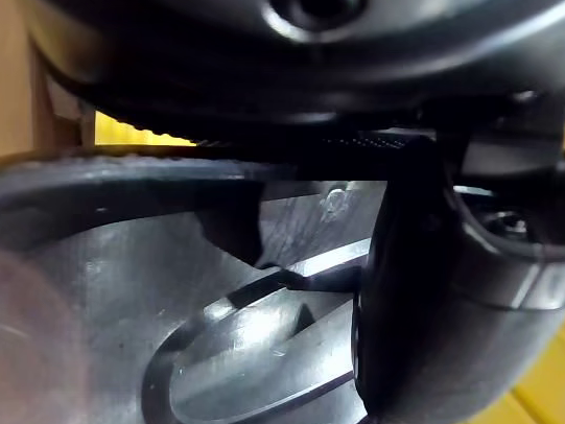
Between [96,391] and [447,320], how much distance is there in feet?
0.303

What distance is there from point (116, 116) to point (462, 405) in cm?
9.7

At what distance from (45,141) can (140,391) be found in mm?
75

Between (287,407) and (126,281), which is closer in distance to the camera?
(126,281)

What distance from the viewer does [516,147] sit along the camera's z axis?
51mm

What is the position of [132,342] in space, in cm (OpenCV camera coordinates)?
(-4.1, 3.6, 9.0)

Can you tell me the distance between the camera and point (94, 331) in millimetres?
84

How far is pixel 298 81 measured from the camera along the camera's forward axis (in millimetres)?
49

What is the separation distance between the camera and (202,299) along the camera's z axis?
0.092 meters

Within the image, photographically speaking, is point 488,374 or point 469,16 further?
point 488,374

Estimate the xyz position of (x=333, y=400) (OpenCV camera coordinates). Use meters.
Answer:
(0.022, 0.081, 0.131)

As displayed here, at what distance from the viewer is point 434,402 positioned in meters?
0.069

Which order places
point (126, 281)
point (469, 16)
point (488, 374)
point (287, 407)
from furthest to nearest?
point (287, 407) → point (126, 281) → point (488, 374) → point (469, 16)

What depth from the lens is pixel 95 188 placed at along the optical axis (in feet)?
0.218

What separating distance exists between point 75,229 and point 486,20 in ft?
0.270

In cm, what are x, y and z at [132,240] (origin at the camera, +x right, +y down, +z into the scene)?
(-3.5, 0.7, 7.7)

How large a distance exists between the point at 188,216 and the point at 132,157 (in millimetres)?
18

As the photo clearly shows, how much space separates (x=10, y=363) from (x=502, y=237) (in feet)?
0.349

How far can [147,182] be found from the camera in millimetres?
69

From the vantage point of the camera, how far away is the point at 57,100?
0.090m

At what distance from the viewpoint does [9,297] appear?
71 millimetres

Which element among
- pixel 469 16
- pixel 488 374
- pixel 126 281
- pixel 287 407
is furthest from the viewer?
pixel 287 407
